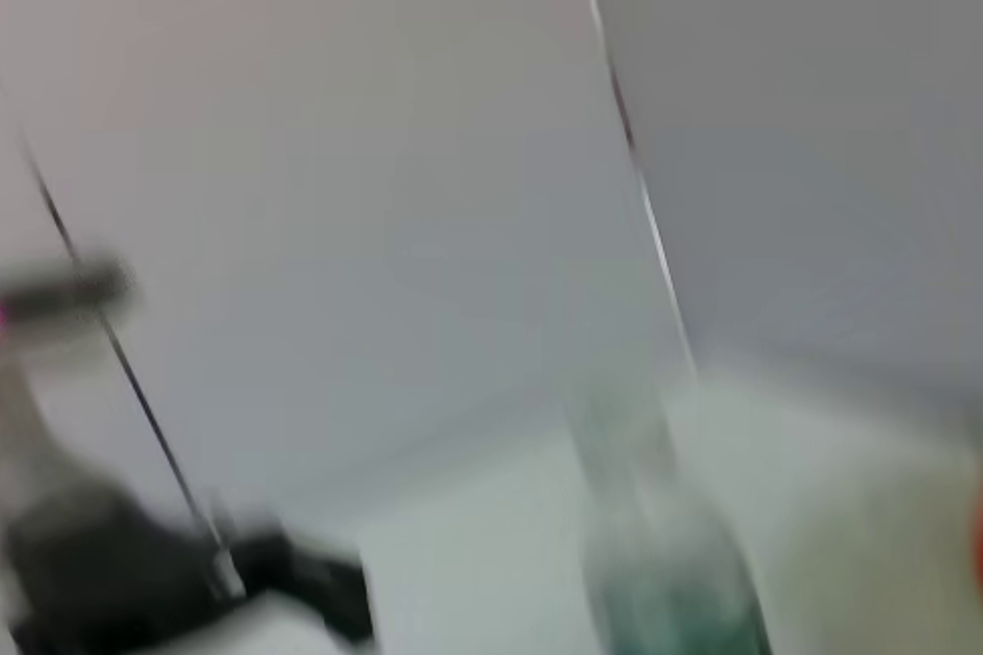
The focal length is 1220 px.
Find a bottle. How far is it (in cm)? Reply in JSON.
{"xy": [685, 633], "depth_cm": 42.0}
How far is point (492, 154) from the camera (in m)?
0.887
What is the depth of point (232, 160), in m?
0.818
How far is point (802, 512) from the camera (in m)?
0.695
